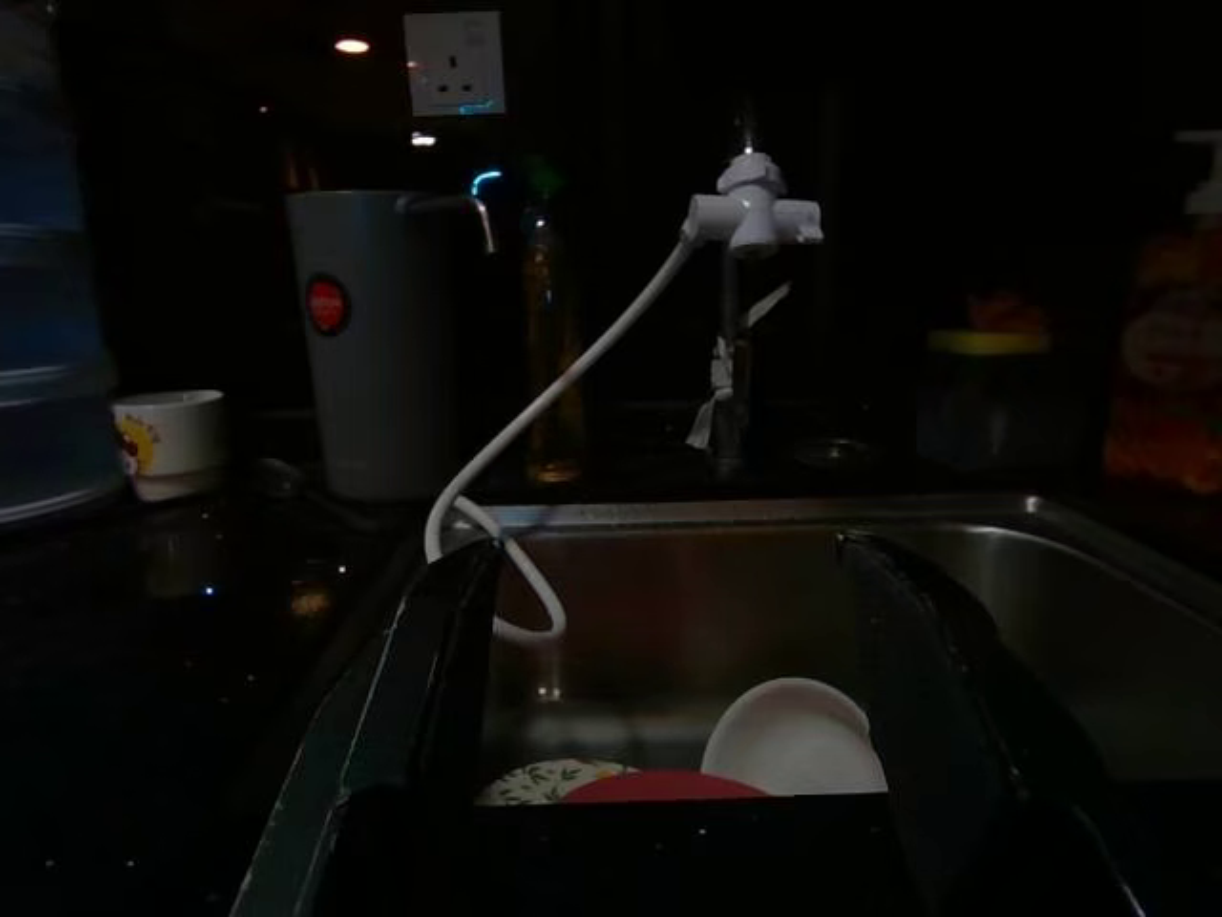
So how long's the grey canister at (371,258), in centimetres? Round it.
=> 23cm end to end.
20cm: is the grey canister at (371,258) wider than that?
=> nope
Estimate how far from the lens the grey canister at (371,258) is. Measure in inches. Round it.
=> About 22in from the camera.
